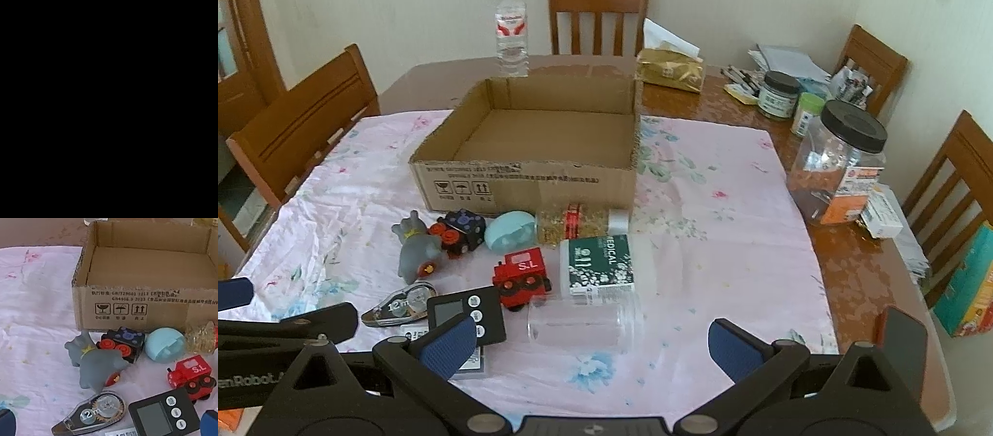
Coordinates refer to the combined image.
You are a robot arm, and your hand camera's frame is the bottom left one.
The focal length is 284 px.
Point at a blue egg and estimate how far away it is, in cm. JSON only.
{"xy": [165, 344], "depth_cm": 36.1}
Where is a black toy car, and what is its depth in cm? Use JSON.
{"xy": [123, 342], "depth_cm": 35.4}
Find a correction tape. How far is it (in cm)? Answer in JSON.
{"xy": [91, 419], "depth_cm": 29.9}
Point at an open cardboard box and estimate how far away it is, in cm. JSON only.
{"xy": [163, 306], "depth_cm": 36.6}
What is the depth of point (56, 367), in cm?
36.0
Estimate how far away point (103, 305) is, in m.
0.369
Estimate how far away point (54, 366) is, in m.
0.360
